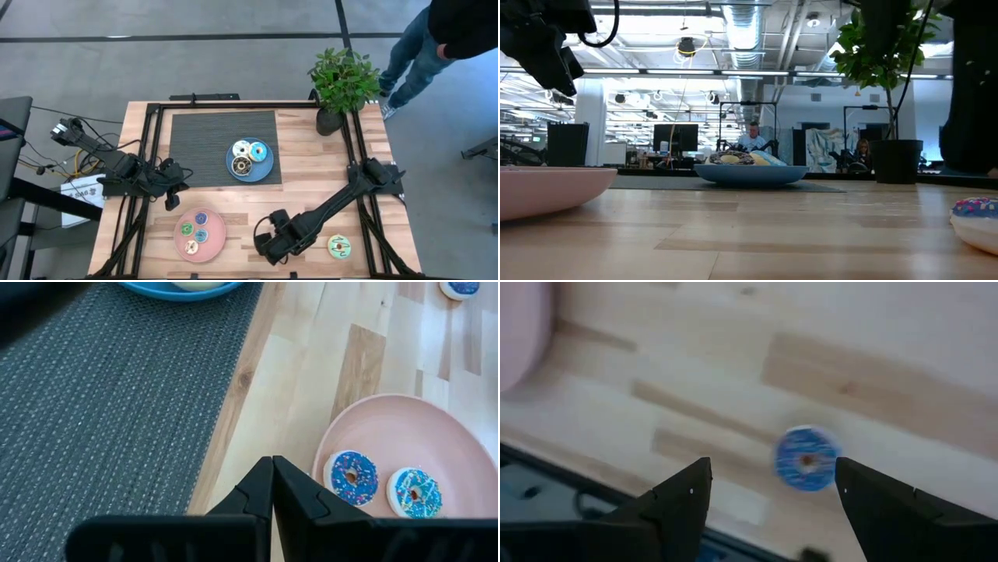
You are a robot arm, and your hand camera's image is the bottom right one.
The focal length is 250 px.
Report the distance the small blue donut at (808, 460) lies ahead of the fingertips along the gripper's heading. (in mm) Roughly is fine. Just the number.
60
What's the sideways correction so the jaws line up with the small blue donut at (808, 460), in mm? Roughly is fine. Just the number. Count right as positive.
29
